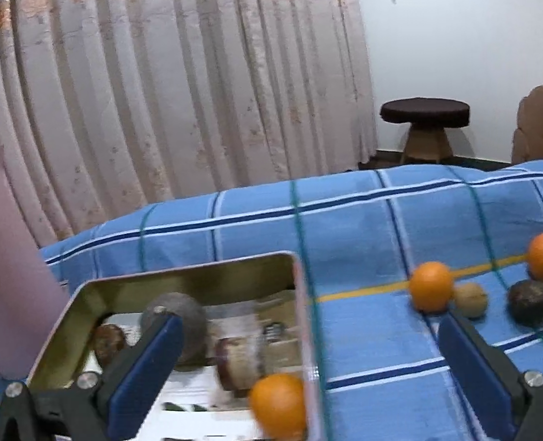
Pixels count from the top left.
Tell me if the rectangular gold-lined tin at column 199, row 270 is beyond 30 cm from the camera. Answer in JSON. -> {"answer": false}
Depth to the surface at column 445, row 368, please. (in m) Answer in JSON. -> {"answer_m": 0.148}
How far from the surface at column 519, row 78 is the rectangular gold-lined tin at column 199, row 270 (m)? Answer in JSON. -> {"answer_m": 2.485}
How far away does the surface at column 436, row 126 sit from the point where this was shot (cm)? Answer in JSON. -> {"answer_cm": 163.3}
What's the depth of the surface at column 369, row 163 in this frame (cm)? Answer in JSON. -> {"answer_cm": 226.3}
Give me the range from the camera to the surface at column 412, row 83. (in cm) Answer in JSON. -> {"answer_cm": 200.8}
